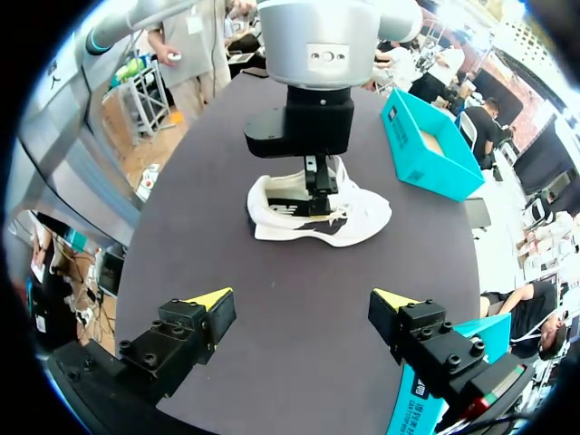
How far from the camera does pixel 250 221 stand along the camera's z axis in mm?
373

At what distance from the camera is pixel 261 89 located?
1.975ft

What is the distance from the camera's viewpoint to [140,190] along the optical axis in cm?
74.8

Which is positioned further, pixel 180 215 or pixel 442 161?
pixel 442 161

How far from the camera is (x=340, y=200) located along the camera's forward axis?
0.330 m

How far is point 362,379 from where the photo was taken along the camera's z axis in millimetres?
267

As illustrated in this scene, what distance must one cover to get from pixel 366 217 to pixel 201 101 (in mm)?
1139

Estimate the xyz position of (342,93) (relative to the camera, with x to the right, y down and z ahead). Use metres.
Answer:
(0.035, -0.115, 0.139)

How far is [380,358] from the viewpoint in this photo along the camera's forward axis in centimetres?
28.9

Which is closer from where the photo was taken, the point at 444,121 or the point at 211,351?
the point at 211,351

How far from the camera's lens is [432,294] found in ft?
1.183

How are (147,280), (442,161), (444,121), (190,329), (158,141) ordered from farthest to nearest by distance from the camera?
1. (158,141)
2. (444,121)
3. (442,161)
4. (147,280)
5. (190,329)

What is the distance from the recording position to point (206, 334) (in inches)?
2.78

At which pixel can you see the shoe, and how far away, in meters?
[362, 217], 0.350 meters

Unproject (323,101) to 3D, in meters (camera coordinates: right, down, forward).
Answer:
(0.018, -0.107, 0.143)

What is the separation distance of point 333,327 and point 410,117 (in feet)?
1.860

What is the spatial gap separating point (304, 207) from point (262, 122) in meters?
0.194

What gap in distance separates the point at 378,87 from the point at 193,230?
2641mm
